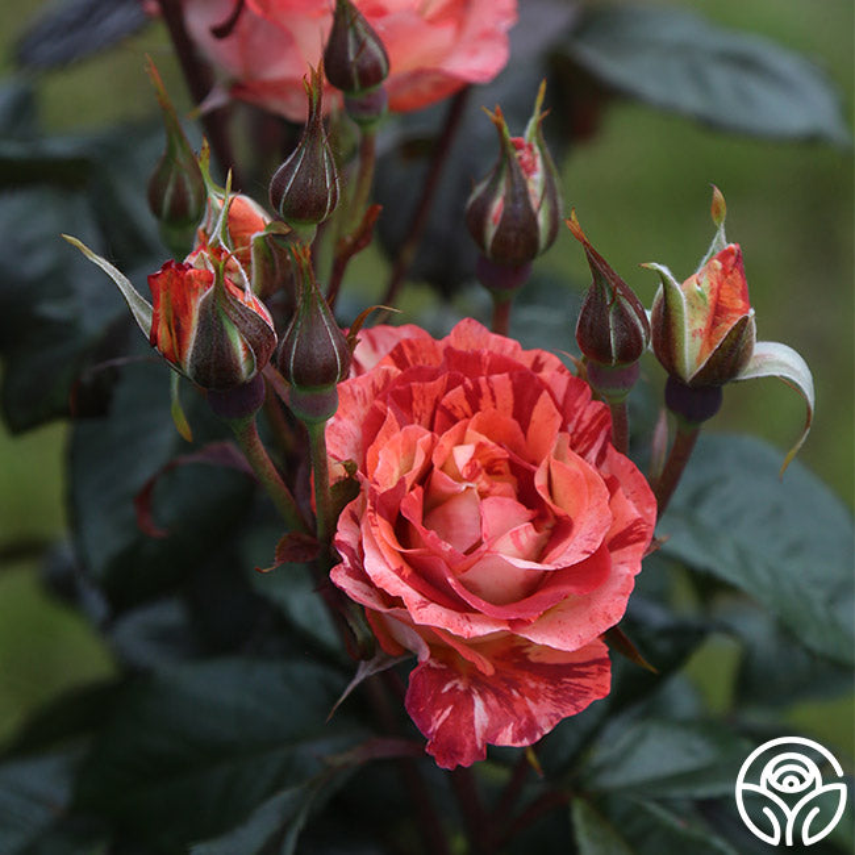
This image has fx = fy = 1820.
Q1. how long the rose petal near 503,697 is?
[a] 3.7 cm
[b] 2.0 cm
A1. [a] 3.7 cm

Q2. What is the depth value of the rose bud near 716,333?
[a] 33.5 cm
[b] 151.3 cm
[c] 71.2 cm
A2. [a] 33.5 cm

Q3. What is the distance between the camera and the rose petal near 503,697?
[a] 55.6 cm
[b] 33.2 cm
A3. [b] 33.2 cm

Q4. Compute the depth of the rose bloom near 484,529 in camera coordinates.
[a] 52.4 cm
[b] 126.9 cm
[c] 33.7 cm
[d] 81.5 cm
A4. [c] 33.7 cm

